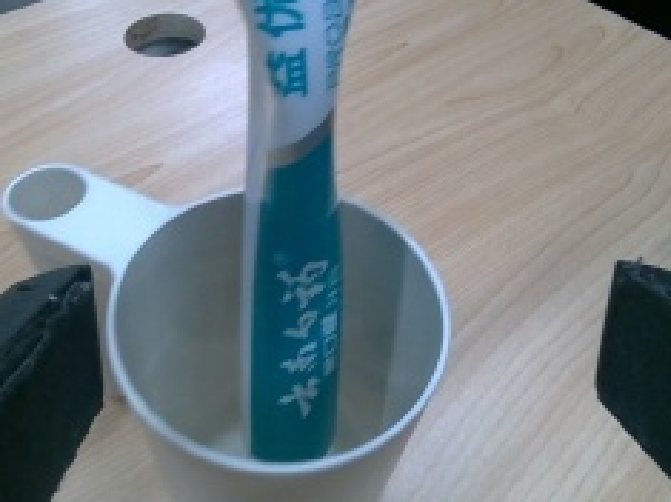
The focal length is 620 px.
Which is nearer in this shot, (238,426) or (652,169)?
(238,426)

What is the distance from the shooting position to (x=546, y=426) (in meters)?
0.228

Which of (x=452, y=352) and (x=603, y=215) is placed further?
(x=603, y=215)

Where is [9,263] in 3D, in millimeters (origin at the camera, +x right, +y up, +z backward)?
(-141, -6, -257)

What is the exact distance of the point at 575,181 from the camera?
0.312 metres

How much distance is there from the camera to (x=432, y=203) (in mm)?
296

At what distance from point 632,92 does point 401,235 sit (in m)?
0.272

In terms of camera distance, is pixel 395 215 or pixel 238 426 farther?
pixel 395 215

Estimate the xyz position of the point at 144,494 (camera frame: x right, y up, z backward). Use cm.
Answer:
(-6.4, -8.1, -20.0)

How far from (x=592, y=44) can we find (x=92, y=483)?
367 millimetres

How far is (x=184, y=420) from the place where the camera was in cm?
19.3

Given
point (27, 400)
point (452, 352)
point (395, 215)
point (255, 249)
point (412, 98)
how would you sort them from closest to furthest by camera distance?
point (27, 400)
point (255, 249)
point (452, 352)
point (395, 215)
point (412, 98)

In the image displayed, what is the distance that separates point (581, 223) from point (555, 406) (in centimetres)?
9.7

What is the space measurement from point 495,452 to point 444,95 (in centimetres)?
20.3

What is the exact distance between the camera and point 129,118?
0.323 meters

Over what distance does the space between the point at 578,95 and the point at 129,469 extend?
0.302 metres

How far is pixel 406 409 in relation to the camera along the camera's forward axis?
6.16 inches

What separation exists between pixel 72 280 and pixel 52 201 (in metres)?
0.079

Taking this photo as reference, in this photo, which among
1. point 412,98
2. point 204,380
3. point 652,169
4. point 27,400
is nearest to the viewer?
point 27,400

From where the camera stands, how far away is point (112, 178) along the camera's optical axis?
29.3cm

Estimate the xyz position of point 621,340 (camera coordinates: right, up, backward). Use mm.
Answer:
(42, -13, -95)

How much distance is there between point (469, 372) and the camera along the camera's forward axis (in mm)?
241

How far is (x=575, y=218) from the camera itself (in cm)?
29.6
